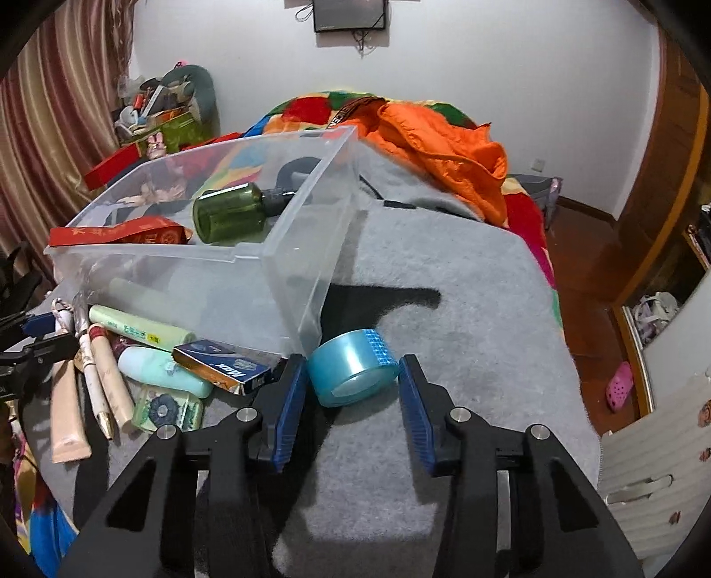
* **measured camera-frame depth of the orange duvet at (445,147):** 15.2 inches.
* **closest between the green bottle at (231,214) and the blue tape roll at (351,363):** The blue tape roll.
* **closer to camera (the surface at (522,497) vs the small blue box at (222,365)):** The surface at (522,497).
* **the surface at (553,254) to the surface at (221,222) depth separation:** 38.6 inches.
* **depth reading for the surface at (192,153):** 8.3 inches.
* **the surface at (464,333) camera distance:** 5.6 inches.
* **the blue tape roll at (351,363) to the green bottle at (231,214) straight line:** 6.0 inches.
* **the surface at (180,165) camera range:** 8.8 inches.
